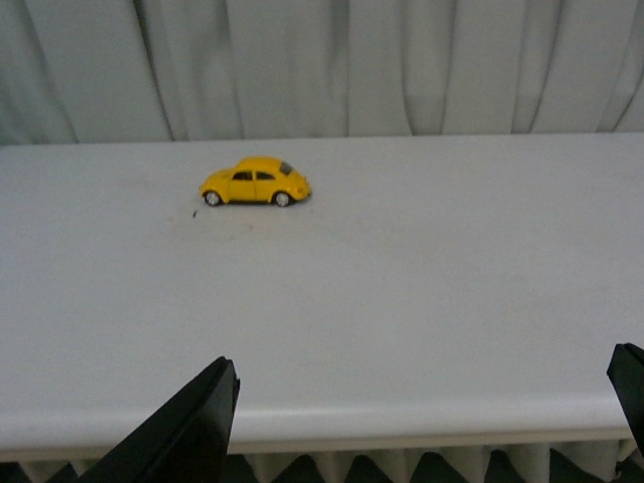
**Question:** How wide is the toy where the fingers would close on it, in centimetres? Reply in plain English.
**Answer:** A grasp on the toy requires a jaw opening of about 5.1 centimetres.

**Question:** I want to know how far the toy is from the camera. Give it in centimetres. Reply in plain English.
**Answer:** The toy sits 51.0 centimetres from the camera.

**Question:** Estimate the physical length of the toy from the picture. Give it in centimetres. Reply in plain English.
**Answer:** End to end, the toy spans about 11.0 centimetres.

